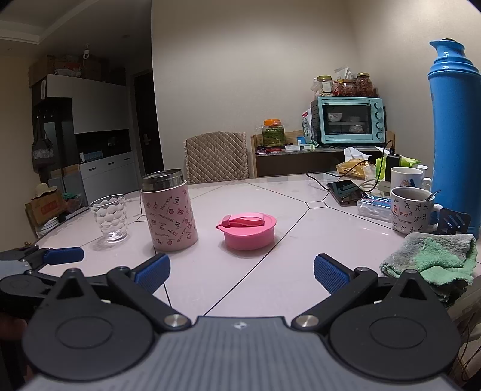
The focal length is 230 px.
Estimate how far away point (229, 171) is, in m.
1.453
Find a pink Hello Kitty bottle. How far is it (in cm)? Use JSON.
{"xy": [166, 200], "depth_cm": 33.3}
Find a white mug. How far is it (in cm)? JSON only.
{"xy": [411, 177], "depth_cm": 35.6}
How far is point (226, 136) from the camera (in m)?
1.419
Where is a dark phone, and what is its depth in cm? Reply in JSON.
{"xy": [346, 193], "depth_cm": 50.0}
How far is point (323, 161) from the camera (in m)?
1.407
